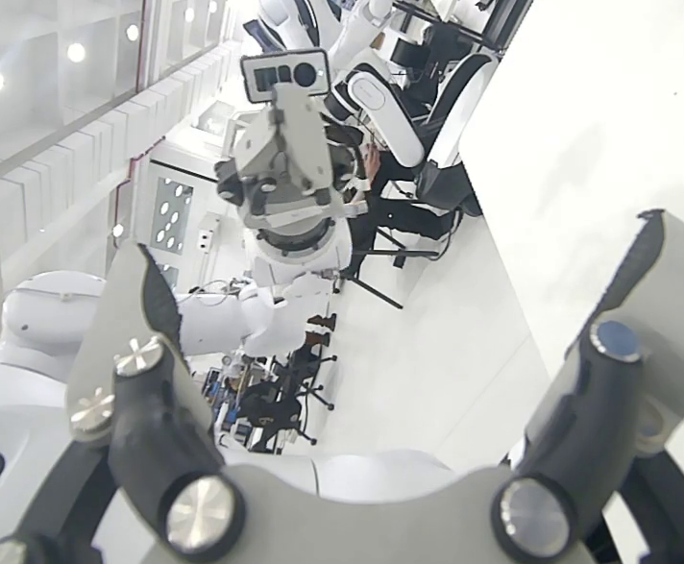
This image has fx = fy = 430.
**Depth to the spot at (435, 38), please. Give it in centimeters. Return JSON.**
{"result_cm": 200.7}

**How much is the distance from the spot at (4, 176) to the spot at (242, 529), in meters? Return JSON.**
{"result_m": 4.718}

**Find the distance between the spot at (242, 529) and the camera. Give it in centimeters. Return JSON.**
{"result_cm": 7.4}

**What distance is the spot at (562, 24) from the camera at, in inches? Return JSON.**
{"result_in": 14.8}

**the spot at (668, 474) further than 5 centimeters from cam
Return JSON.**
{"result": true}

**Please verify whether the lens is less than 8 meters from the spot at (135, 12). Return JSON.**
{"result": true}

